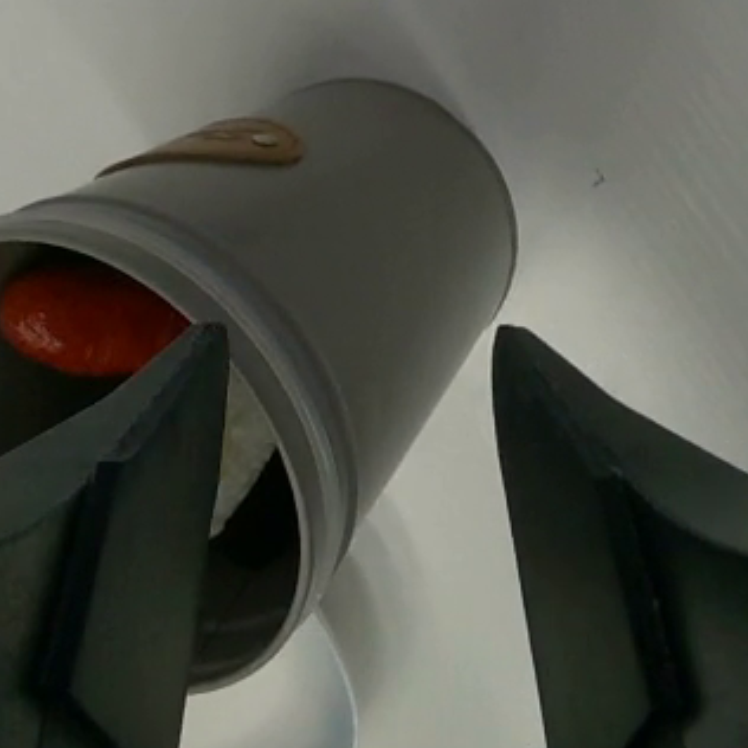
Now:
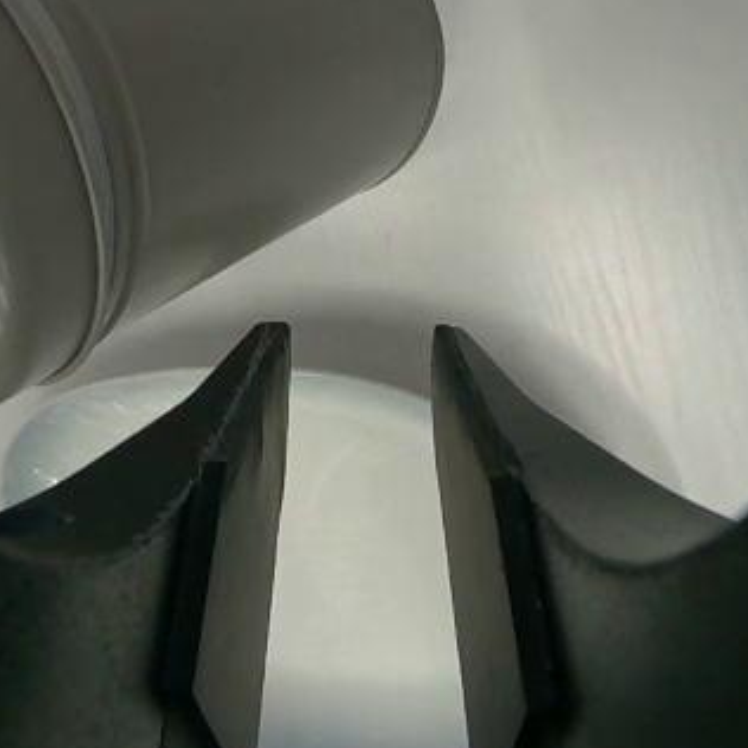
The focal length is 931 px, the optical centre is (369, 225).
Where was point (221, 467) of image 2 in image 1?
on the gripper
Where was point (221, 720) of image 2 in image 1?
on the gripper
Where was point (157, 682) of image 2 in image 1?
on the gripper
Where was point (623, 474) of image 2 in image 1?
on the gripper
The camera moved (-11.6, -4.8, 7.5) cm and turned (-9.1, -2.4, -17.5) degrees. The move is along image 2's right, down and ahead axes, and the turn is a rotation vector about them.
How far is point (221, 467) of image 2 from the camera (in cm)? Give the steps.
Same point in image 1: it moves with the camera, so can't triangulate
Depth ≈ 8.9 cm
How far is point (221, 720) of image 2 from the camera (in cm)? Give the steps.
Same point in image 1: it moves with the camera, so can't triangulate
Depth ≈ 8.3 cm
